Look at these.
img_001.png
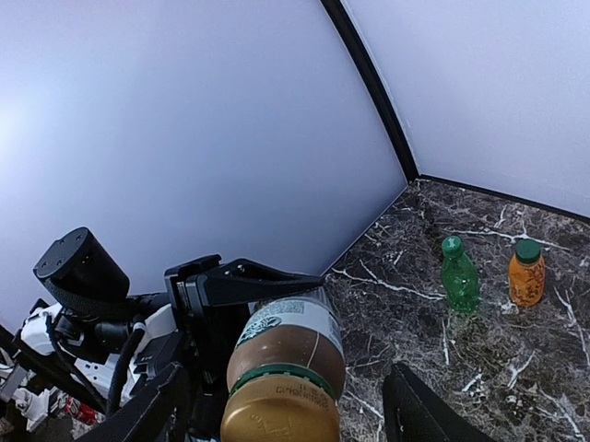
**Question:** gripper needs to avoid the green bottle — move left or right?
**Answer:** left

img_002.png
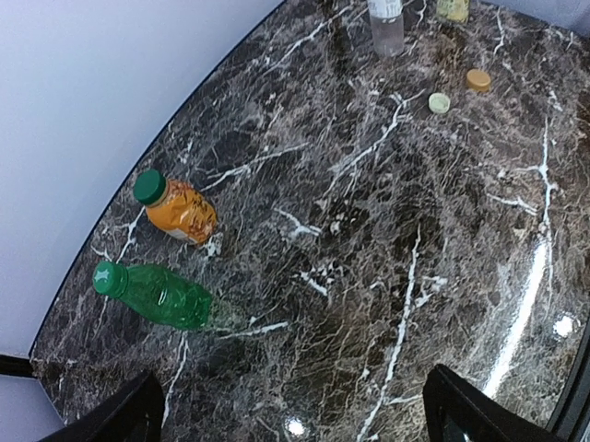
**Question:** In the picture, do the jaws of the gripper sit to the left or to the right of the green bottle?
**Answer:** right

